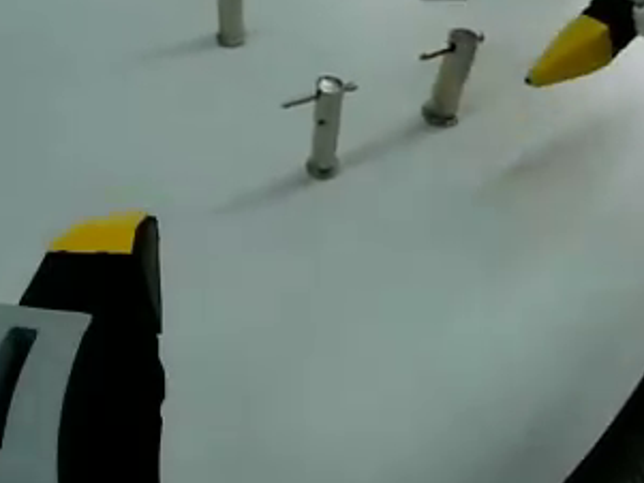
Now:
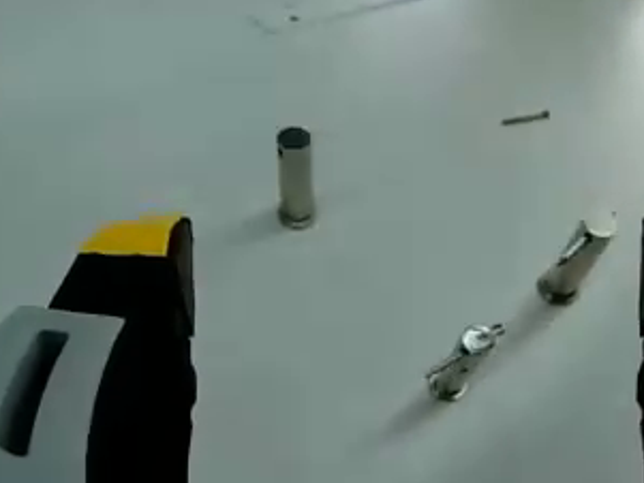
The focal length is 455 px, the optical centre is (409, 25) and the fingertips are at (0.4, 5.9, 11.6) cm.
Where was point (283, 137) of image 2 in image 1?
out of view
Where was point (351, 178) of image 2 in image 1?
[283, 22]
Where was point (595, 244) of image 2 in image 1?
[464, 47]
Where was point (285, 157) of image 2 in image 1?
out of view
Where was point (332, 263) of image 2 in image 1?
[254, 74]
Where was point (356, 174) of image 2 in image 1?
[286, 18]
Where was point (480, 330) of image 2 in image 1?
[334, 81]
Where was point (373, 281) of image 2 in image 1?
[281, 86]
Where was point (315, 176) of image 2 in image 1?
[246, 7]
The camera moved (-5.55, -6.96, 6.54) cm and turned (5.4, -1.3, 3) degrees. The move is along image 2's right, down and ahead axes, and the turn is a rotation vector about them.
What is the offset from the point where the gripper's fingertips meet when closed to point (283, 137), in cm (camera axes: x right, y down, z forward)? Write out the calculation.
Match in image 1: out of view, so can't triangulate
Depth ≈ 23.2 cm
Right of the camera ≈ -6.8 cm
Down from the camera ≈ 6.0 cm
Offset = (right, down, depth) - fingertips = (-6.8, 6.0, 23.2) - (0.4, 5.9, 11.6) = (-7.2, 0.1, 11.6) cm
Between the fingers? no
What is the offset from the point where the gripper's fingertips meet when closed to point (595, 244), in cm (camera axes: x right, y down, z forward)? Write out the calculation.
Match in image 1: (464, 47)
Lens distortion: too large to triangulate
Depth ≈ 19.6 cm
Right of the camera ≈ 9.4 cm
Down from the camera ≈ 11.0 cm
Offset = (right, down, depth) - fingertips = (9.4, 11.0, 19.6) - (0.4, 5.9, 11.6) = (9.0, 5.1, 8.0) cm
Between the fingers? no
